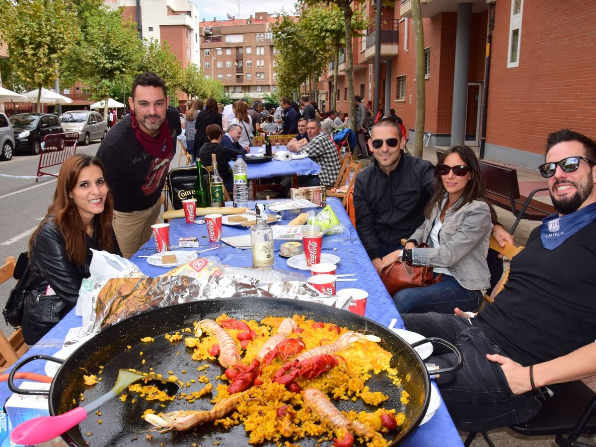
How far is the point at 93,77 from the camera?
1261 inches

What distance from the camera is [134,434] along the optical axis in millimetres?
1284

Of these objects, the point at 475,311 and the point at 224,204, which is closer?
the point at 475,311

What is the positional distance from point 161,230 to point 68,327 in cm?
115

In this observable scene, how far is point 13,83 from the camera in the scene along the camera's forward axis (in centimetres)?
4368

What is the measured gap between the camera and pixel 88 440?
124 cm

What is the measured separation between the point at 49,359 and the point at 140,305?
1.78 ft

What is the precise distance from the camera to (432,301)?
3.42 meters

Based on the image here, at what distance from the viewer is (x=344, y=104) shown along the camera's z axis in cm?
4657

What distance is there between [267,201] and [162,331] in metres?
3.21

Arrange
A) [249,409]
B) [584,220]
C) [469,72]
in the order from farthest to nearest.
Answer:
1. [469,72]
2. [584,220]
3. [249,409]

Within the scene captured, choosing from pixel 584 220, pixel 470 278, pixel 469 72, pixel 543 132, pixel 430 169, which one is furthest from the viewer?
pixel 469 72

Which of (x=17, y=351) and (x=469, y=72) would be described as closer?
(x=17, y=351)

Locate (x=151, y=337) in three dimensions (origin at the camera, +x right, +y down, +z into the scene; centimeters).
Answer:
(-58, 45, 183)

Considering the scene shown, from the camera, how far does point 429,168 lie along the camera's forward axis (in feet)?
14.2

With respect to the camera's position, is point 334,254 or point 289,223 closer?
point 334,254

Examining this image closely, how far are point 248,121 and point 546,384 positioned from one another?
36.6ft

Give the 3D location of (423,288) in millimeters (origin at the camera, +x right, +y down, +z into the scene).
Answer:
(931, 480, 3510)

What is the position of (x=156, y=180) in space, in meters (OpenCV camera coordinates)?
(-1.39, -0.43, 4.57)

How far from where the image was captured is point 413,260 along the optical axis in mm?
3484

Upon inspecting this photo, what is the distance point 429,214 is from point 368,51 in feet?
86.4

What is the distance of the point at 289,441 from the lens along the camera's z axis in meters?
1.27

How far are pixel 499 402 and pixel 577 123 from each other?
11312 millimetres
